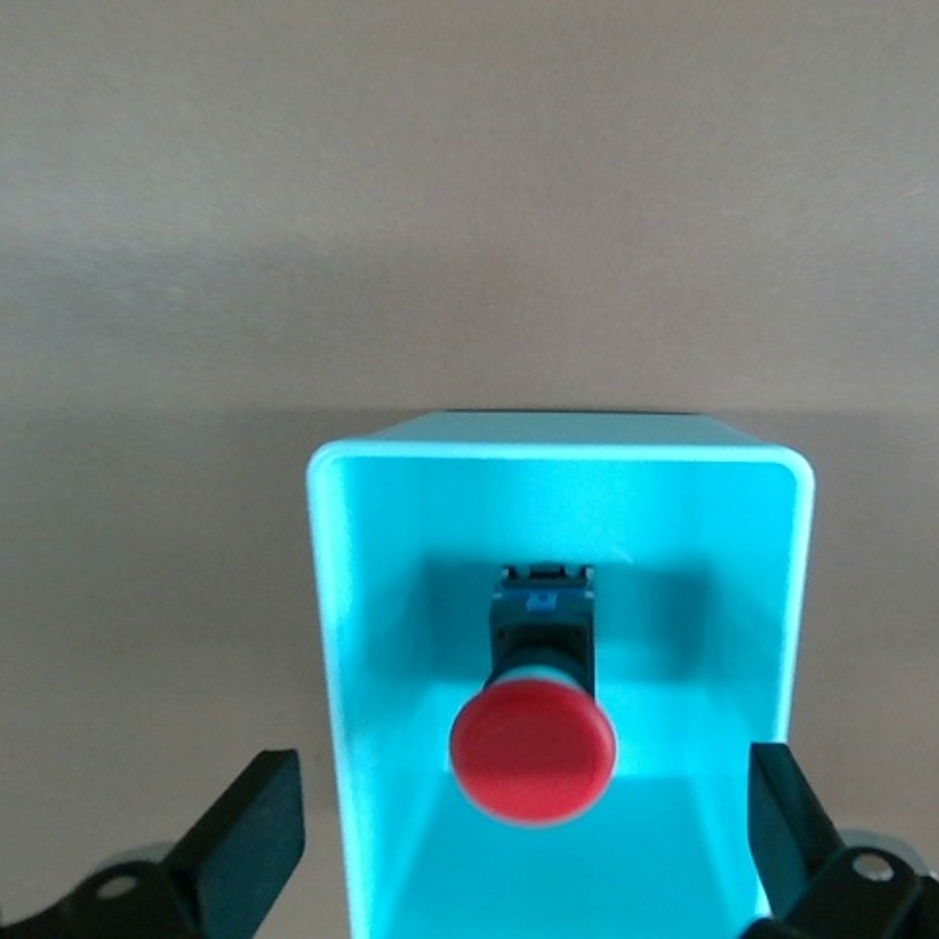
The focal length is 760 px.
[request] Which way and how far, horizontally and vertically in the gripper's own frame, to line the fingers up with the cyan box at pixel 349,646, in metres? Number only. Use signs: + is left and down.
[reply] 0.04, -0.02
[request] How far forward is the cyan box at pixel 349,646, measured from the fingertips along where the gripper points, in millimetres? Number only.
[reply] 13
